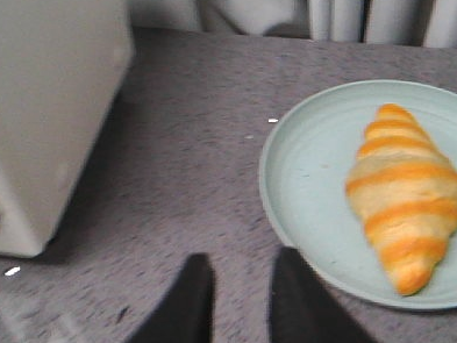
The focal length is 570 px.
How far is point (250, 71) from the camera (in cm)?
52.3
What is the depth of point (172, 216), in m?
0.418
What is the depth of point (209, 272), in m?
0.102
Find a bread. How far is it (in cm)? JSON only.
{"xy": [408, 195], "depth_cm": 36.8}
